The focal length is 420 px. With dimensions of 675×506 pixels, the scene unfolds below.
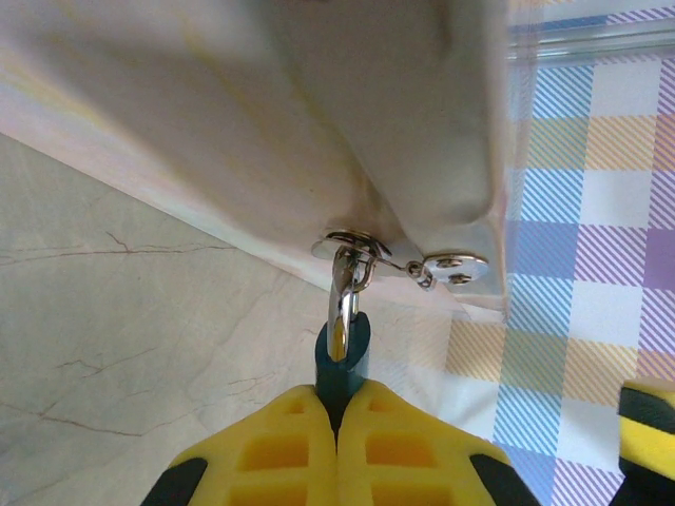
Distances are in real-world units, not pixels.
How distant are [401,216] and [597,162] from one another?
71.4 cm

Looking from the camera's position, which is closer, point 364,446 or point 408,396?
point 364,446

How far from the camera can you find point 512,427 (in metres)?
0.629

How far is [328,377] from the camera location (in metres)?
0.083

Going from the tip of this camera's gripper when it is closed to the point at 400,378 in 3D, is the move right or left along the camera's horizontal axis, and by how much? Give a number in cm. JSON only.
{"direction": "right", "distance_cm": 6.0}

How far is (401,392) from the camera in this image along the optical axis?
37.6 centimetres

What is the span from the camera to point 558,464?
0.598m

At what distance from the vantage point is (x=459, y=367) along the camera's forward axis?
26.45 inches

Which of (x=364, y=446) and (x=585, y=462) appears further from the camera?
(x=585, y=462)

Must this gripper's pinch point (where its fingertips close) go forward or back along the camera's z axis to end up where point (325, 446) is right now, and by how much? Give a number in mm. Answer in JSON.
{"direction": "back", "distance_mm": 27}

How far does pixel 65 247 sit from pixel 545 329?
678 millimetres

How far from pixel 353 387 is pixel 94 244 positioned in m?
0.066

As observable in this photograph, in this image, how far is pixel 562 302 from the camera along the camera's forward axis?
24.78 inches

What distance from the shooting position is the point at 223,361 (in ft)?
0.460

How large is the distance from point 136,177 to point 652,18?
0.812 metres

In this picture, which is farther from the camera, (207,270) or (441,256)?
(207,270)

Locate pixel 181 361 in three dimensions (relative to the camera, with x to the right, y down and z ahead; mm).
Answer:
(-44, 32, 122)

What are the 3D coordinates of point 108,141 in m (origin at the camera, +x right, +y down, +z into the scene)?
(-0.038, -0.019, 0.070)

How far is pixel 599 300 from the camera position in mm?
611

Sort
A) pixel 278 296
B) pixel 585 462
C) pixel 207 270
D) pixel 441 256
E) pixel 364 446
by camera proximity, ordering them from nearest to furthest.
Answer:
pixel 364 446
pixel 441 256
pixel 207 270
pixel 278 296
pixel 585 462

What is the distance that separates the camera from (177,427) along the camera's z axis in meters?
0.123

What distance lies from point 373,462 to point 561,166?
71.8cm

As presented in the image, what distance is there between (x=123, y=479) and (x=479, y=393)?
639mm

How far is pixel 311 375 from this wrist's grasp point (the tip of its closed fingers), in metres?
0.113

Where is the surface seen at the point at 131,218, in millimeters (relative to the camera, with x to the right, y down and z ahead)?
(-49, -9, 102)

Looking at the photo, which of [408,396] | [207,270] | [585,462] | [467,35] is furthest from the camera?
[585,462]

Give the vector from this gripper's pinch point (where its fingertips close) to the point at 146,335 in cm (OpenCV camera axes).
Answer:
(-5.0, -1.4, 1.7)
